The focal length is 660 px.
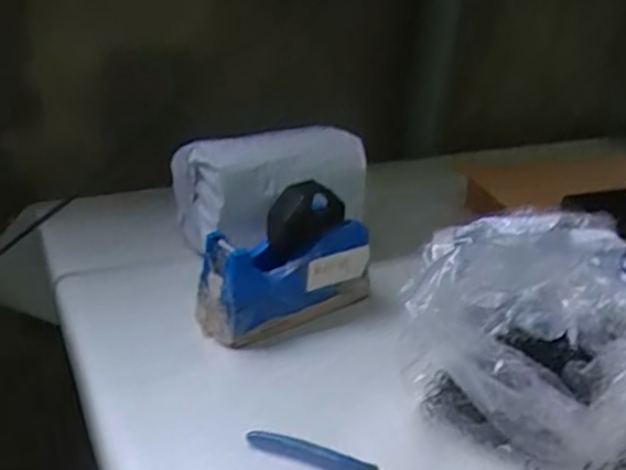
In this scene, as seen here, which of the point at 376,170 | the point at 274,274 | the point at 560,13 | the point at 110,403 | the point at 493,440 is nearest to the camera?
the point at 493,440

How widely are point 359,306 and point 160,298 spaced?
19.2 cm

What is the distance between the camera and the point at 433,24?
1012 millimetres

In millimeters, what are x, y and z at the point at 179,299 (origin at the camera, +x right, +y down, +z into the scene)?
(-127, 61, 627)

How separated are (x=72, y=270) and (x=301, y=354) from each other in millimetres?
251

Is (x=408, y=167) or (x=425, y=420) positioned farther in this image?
(x=408, y=167)

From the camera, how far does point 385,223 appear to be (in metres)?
0.878

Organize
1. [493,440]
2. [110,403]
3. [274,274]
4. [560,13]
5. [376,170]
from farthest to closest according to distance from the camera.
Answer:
[560,13], [376,170], [274,274], [110,403], [493,440]

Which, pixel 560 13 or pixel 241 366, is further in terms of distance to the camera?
pixel 560 13

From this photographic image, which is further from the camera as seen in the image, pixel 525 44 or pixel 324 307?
pixel 525 44

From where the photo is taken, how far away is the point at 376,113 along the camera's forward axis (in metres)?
1.077

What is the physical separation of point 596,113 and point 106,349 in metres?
1.014

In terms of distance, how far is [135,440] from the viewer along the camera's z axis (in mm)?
477

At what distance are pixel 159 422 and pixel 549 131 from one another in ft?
3.217

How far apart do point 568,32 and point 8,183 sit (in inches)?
36.14

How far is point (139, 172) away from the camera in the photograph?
0.748m

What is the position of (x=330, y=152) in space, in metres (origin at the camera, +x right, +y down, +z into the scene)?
(0.017, -0.083, 0.669)

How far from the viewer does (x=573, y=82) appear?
46.66 inches

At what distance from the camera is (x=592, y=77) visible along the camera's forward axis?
119.0cm

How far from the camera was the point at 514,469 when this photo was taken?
46.2 cm

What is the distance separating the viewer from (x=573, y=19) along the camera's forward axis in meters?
1.117

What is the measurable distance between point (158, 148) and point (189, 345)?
21.7 centimetres

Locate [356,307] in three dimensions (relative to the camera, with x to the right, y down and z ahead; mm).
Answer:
(42, 70, 644)
